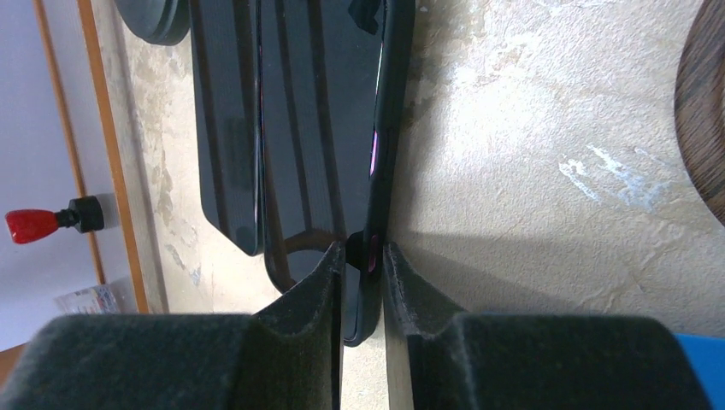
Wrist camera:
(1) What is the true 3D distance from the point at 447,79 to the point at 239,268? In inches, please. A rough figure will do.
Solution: 8
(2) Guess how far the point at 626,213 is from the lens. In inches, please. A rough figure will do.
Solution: 4
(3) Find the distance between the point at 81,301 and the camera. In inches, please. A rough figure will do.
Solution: 17
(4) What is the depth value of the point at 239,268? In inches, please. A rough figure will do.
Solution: 10
